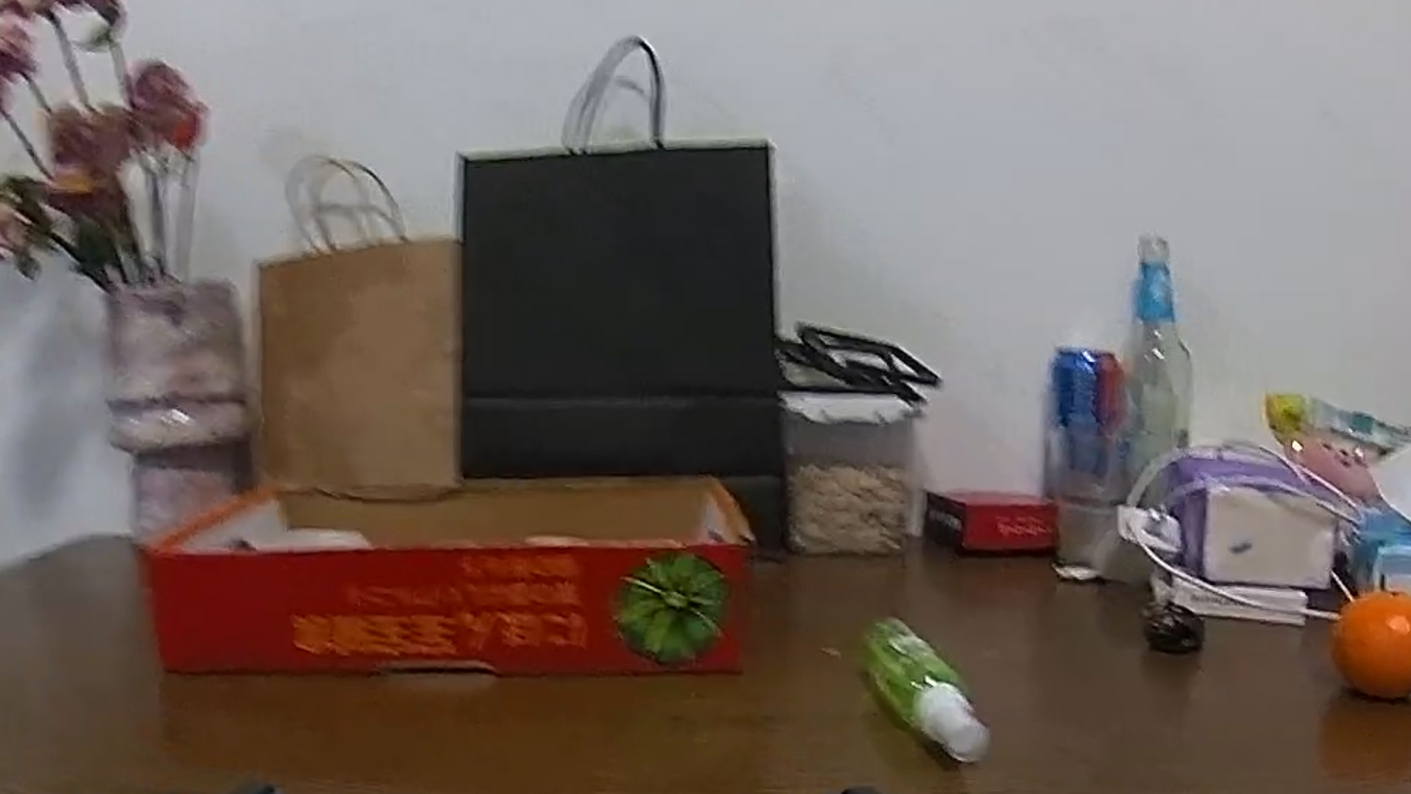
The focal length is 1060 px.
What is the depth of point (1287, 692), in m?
0.447
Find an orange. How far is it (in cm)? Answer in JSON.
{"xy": [1387, 647], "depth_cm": 41.2}
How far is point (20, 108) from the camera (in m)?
0.935
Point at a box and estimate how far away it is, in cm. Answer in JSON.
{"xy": [516, 578], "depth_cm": 53.0}
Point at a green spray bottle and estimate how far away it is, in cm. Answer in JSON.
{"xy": [915, 685], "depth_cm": 43.8}
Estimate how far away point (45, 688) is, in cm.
53.5
